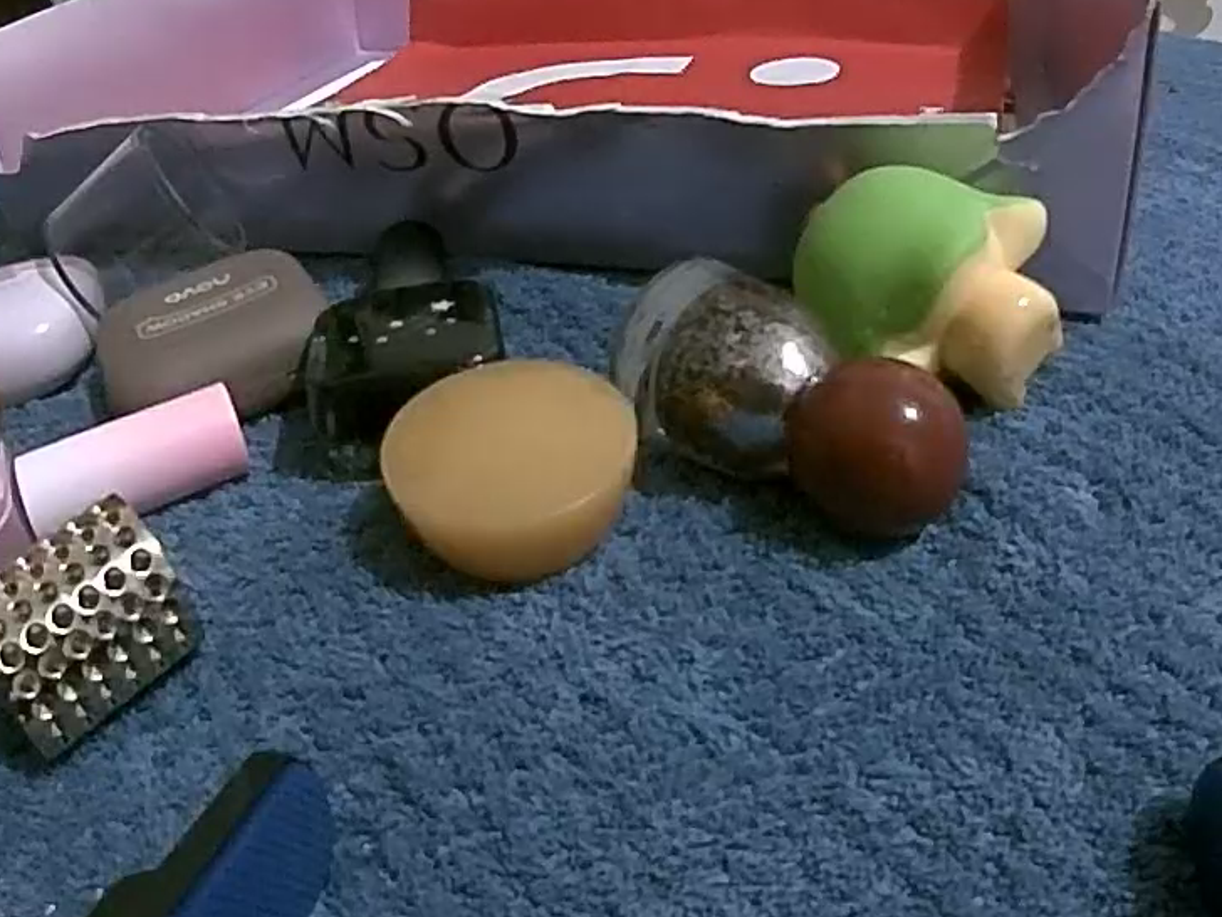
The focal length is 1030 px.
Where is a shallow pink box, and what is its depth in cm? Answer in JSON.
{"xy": [1101, 182], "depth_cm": 19.0}
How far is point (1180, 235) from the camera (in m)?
0.250
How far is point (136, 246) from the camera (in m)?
0.212
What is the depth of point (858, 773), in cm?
11.9
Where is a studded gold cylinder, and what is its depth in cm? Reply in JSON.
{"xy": [78, 627], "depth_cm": 11.2}
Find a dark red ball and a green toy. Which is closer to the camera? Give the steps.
Dark red ball: pixel (875, 450), depth ≈ 14.4 cm
Green toy: pixel (917, 274), depth ≈ 16.6 cm
Comparison: 14.4 < 16.6
Closer to the camera: dark red ball
